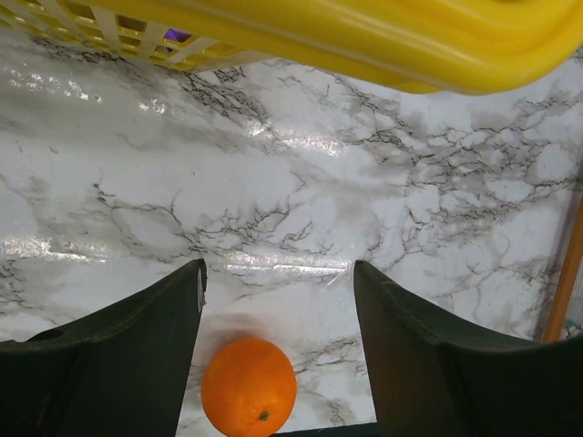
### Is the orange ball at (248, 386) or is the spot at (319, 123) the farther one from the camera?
It's the spot at (319, 123).

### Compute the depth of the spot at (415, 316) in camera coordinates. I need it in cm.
8.6 cm.

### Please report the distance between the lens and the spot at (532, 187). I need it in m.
Approximately 0.417 m.

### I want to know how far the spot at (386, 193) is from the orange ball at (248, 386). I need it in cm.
Close to 20.8 cm.

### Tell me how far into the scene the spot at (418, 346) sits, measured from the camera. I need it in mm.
Maybe 72 mm.

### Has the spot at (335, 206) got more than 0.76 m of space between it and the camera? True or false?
False

